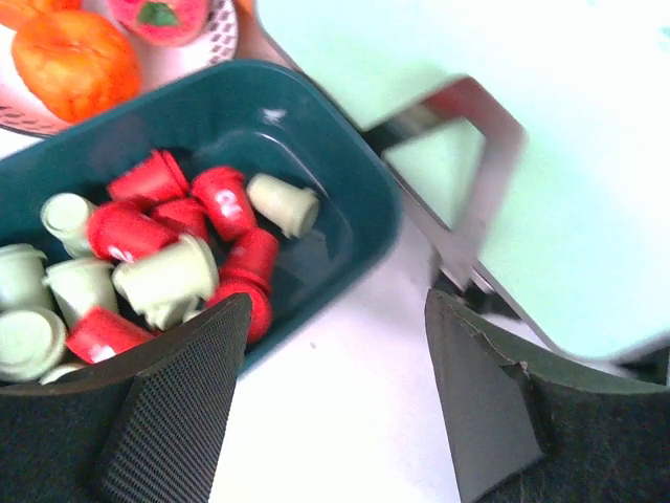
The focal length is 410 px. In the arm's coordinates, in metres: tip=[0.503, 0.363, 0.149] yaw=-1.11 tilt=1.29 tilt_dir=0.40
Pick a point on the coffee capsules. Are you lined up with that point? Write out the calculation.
Coffee capsules: at (225, 200)
Where the gripper would land if lowered vertically: (288, 360)
Offset right in the picture: about -0.048 m
Offset up in the picture: about 0.092 m
Picture right, in the arm's axes = (cos(yaw), sin(yaw)) = (cos(-1.11), sin(-1.11)) = (0.445, -0.896)
Picture up, in the arm's axes = (-sin(yaw), cos(yaw)) = (0.896, 0.445)
Move = offset right * picture right + offset up * picture up = -0.048 * (0.445, -0.896) + 0.092 * (0.896, 0.445) = (0.061, 0.084) m
New position = tip + move = (0.503, 0.363) + (0.061, 0.084) = (0.564, 0.447) m
Distance to move = sqrt(0.061^2 + 0.084^2) = 0.104 m
Lined up (within 0.02 m)? 0.104 >= 0.02, so no
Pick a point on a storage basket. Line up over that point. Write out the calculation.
Storage basket: at (315, 137)
Where the gripper would land if lowered vertically: (288, 360)
Offset right in the picture: about 0.007 m
Offset up in the picture: about 0.145 m
Picture right, in the arm's axes = (cos(yaw), sin(yaw)) = (cos(-1.11), sin(-1.11)) = (0.445, -0.896)
Picture up, in the arm's axes = (-sin(yaw), cos(yaw)) = (0.896, 0.445)
Move = offset right * picture right + offset up * picture up = 0.007 * (0.445, -0.896) + 0.145 * (0.896, 0.445) = (0.133, 0.058) m
New position = tip + move = (0.503, 0.363) + (0.133, 0.058) = (0.636, 0.421) m
Distance to move = sqrt(0.133^2 + 0.058^2) = 0.145 m
Lined up before moving (within 0.02 m)? 0.145 >= 0.02, so no
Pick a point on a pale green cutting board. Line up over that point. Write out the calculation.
Pale green cutting board: at (565, 157)
Where the gripper would land if lowered vertically: (288, 360)
Offset right in the picture: about 0.135 m
Offset up in the picture: about 0.094 m
Picture right, in the arm's axes = (cos(yaw), sin(yaw)) = (cos(-1.11), sin(-1.11)) = (0.445, -0.896)
Picture up, in the arm's axes = (-sin(yaw), cos(yaw)) = (0.896, 0.445)
Move = offset right * picture right + offset up * picture up = 0.135 * (0.445, -0.896) + 0.094 * (0.896, 0.445) = (0.144, -0.079) m
New position = tip + move = (0.503, 0.363) + (0.144, -0.079) = (0.647, 0.284) m
Distance to move = sqrt(0.144^2 + (-0.079)^2) = 0.164 m
Lined up before moving (within 0.02 m)? 0.164 >= 0.02, so no
